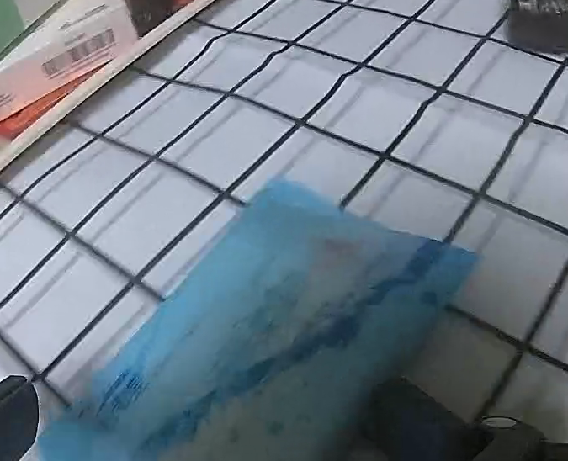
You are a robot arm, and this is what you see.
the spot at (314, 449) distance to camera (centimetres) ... 15.1
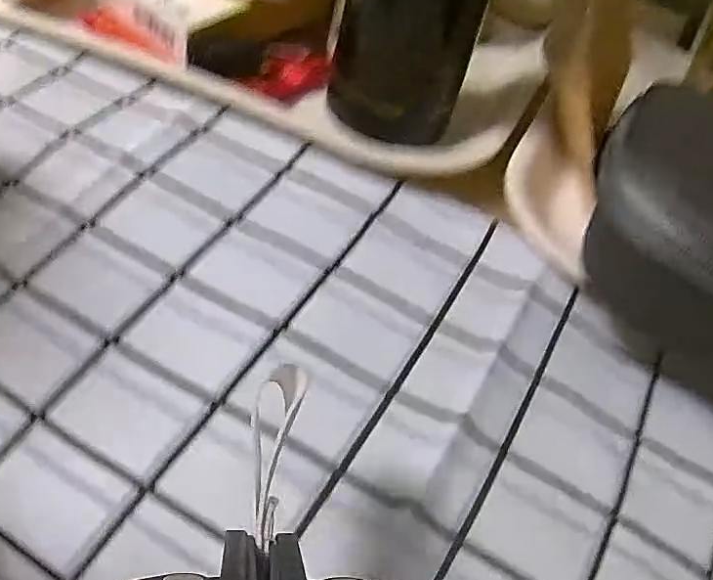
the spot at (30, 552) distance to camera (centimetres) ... 19.4
